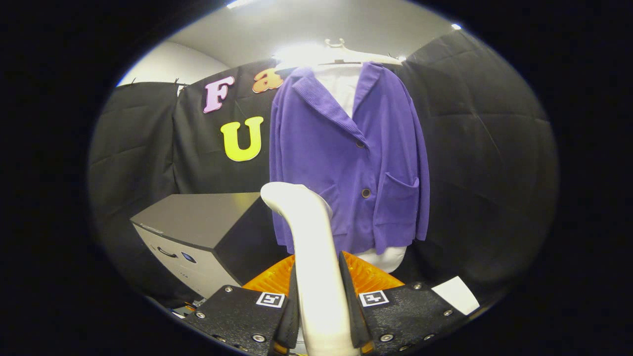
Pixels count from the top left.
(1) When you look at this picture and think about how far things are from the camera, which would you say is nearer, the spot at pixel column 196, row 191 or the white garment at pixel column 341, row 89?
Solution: The white garment at pixel column 341, row 89 is closer.
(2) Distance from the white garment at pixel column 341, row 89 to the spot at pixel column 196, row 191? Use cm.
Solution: Roughly 116.6 centimetres in a straight line.
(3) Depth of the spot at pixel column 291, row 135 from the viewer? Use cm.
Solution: It's roughly 35.2 centimetres from the lens.
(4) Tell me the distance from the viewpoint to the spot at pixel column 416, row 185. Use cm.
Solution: Maybe 31.9 centimetres.
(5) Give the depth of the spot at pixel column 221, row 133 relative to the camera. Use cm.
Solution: Roughly 87.0 centimetres.
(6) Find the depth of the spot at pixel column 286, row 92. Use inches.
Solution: 13.2 inches from the camera.
